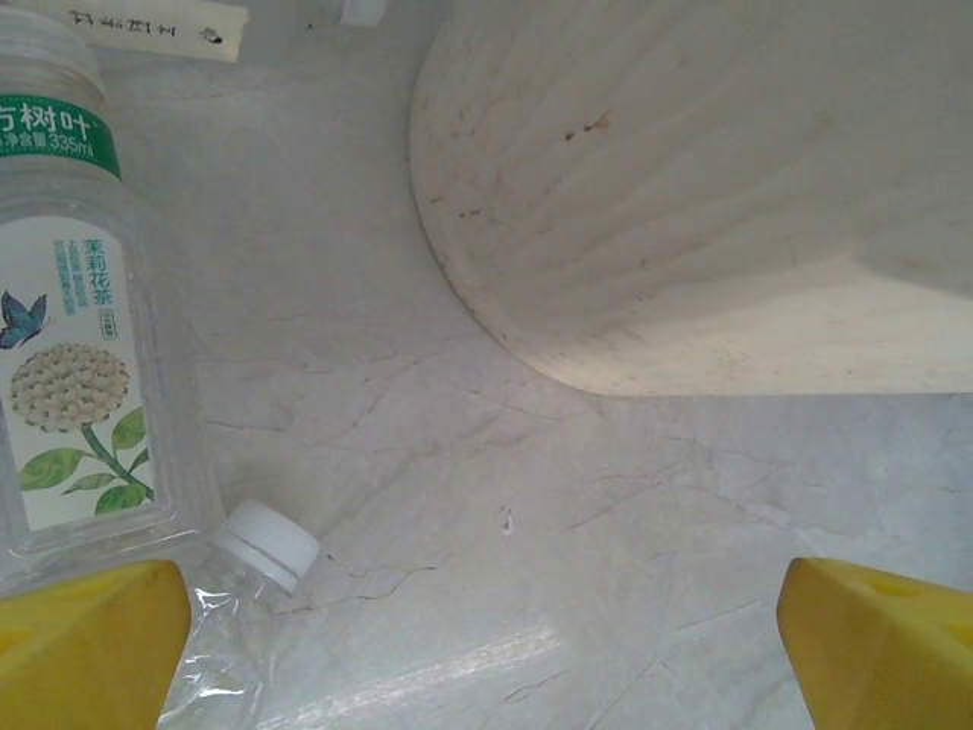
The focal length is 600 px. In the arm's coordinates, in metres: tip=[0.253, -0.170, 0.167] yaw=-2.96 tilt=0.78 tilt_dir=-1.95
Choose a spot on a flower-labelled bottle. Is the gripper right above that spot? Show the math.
Flower-labelled bottle: pixel (102, 475)
Going straight down, the gripper lands at: (311, 532)
Gap right in the picture ≈ -0.059 m
Gap up in the picture ≈ 0.018 m
Picture right, in the arm's axes = (cos(yaw), sin(yaw)) = (cos(-2.96), sin(-2.96)) = (-0.984, -0.181)
Picture up, in the arm's axes = (-sin(yaw), cos(yaw)) = (0.181, -0.984)
Move = gap right × picture right + gap up × picture up = -0.059 × (-0.984, -0.181) + 0.018 × (0.181, -0.984) = (0.061, -0.007) m
Target = tip + move = (0.253, -0.170) + (0.061, -0.007) = (0.314, -0.177) m
Distance to move = √(0.061² + (-0.007)²) = 0.061 m
Lined up (within 0.02 m)? 0.061 ≥ 0.02, so no
